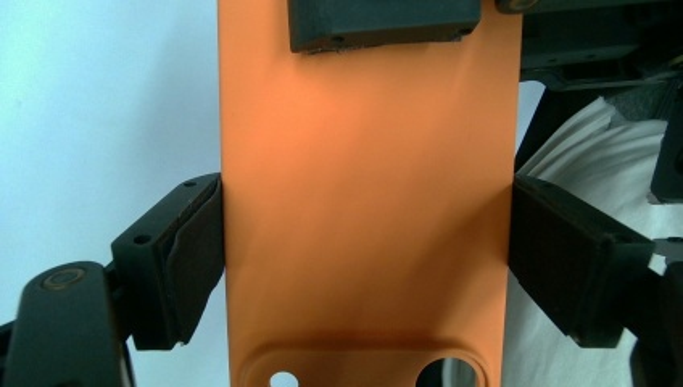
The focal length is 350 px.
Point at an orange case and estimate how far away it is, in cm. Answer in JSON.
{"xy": [368, 141], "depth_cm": 8.2}
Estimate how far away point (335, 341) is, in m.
0.086
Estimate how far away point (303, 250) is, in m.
0.084
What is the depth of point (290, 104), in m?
0.081
